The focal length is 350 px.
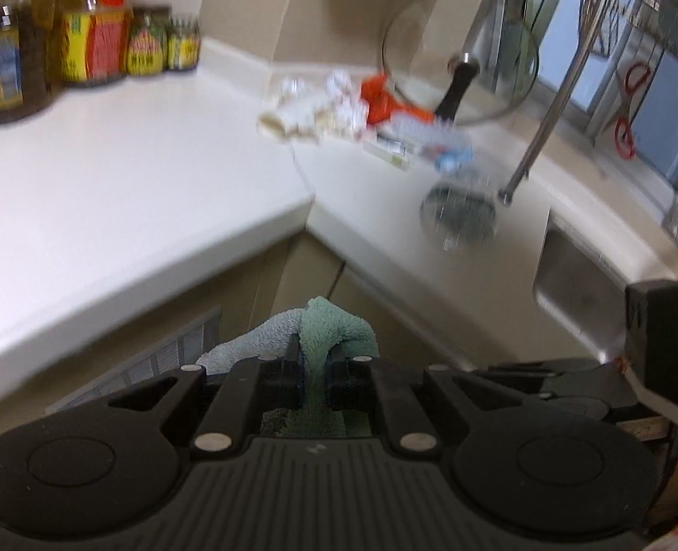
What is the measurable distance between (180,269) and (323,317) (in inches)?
5.59

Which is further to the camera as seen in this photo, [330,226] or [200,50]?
[200,50]

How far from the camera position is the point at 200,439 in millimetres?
60

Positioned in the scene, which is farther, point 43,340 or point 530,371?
point 530,371

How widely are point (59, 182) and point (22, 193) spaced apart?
0.039 m

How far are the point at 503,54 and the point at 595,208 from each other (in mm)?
411

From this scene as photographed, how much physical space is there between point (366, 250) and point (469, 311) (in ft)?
0.357

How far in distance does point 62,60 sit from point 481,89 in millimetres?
831

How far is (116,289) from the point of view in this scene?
19.3cm

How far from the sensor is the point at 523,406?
0.229 ft

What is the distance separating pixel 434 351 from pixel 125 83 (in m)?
0.567

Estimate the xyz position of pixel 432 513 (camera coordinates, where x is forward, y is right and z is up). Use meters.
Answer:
(0.044, 0.015, -0.037)

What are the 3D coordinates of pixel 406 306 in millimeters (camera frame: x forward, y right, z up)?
(350, 68, -32)

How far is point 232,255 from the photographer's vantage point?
281 millimetres

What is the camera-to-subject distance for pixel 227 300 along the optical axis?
0.378m

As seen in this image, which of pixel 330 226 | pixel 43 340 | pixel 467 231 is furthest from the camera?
pixel 467 231

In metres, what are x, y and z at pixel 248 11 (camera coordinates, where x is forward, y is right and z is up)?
(0.411, -0.133, 0.403)

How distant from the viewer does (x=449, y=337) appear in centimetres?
30.5

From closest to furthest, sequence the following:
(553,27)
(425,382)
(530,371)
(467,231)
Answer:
(425,382)
(530,371)
(467,231)
(553,27)

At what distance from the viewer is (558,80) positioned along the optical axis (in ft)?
2.223

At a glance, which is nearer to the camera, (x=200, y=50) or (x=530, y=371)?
(x=530, y=371)

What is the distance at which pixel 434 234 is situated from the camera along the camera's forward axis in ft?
1.170

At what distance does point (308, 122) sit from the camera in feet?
1.304
